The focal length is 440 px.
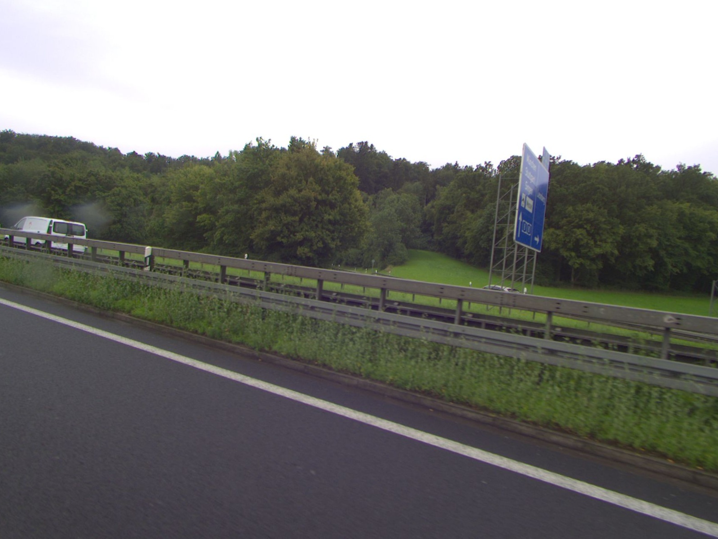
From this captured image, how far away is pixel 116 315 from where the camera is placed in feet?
32.1

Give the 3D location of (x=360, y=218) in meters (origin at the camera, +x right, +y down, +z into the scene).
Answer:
(0.06, -4.06, 37.06)

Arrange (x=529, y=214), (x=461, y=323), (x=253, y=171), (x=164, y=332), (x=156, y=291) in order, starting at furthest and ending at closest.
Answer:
(x=253, y=171) > (x=529, y=214) > (x=156, y=291) > (x=164, y=332) > (x=461, y=323)

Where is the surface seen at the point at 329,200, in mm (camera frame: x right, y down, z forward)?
(-2445, -5476, 36646)

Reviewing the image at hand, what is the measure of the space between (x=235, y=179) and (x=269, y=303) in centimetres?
3859

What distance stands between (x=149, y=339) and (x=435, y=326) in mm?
4993

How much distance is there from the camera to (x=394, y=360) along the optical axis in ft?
21.1

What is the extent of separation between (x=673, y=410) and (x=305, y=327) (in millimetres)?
5367

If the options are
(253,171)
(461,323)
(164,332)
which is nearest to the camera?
(461,323)

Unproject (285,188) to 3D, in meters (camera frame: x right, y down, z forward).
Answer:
(-6.29, -6.61, 38.05)

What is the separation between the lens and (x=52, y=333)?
7167 millimetres

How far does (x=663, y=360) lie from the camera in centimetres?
564

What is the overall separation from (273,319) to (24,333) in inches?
152

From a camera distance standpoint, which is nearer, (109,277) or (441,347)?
(441,347)

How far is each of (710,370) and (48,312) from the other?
11313 millimetres

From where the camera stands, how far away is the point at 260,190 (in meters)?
39.2

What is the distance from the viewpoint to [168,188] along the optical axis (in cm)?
5973

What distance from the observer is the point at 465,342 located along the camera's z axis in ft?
20.9

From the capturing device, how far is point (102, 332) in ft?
25.6

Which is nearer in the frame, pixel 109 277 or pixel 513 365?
pixel 513 365

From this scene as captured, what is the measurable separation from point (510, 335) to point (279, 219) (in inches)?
1213

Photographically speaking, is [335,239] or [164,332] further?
[335,239]

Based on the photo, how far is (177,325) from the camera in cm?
882
